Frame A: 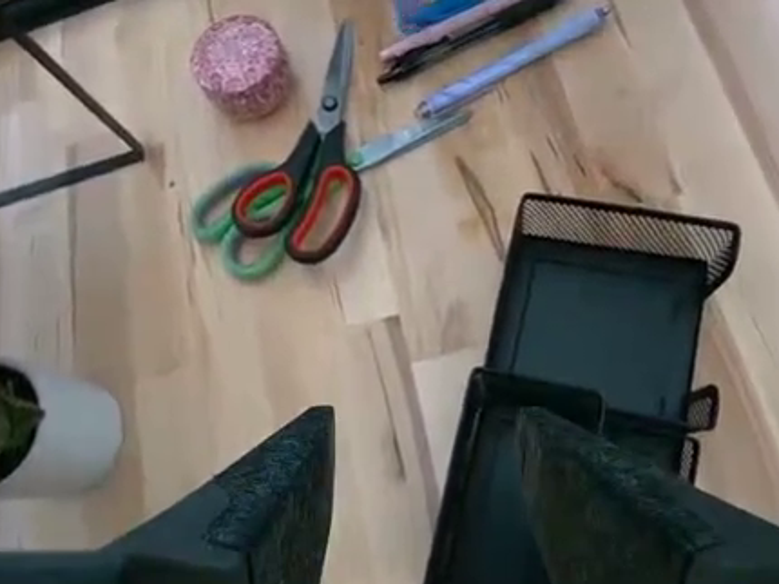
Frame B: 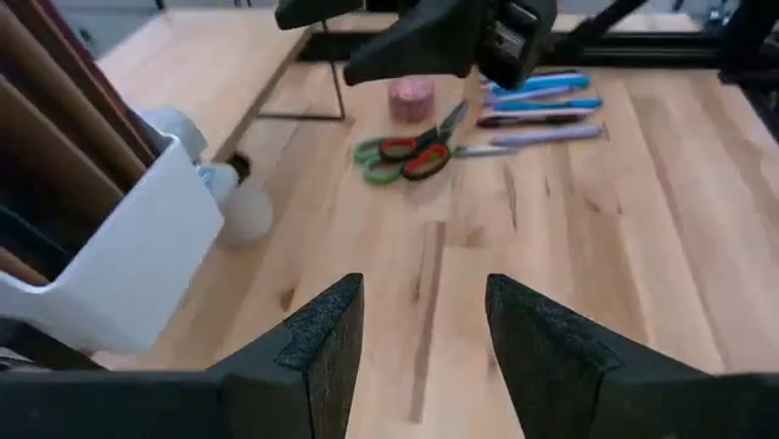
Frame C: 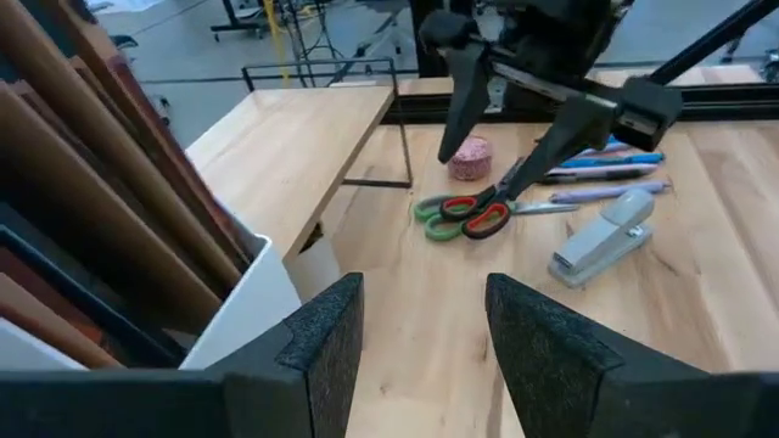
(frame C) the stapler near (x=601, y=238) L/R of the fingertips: right
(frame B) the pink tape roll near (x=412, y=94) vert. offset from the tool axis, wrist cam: up 3.8 cm
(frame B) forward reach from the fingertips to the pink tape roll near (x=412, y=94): 43.6 cm
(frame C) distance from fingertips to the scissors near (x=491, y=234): 35.1 cm
